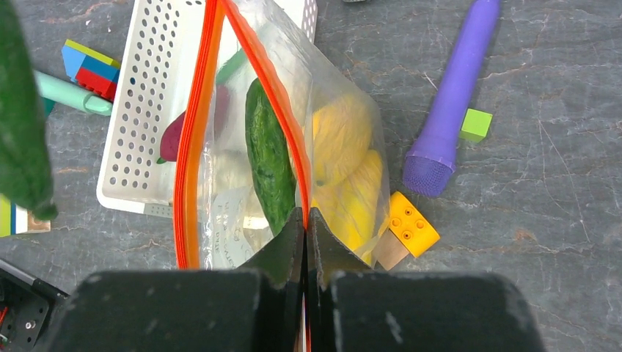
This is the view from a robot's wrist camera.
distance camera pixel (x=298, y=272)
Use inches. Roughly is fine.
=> The depth is 3 inches.
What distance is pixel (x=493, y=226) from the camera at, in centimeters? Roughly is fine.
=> Depth: 32 centimeters.
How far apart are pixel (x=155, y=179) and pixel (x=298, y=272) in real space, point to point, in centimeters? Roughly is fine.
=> That's roughly 39 centimeters.
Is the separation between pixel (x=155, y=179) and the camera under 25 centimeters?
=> No.
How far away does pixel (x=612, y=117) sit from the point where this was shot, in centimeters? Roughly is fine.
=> I'd say 31 centimeters.
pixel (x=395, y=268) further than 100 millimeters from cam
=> Yes.
